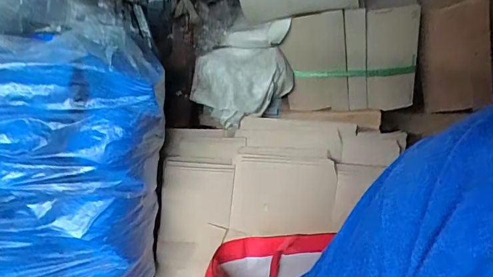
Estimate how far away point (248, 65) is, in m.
0.614
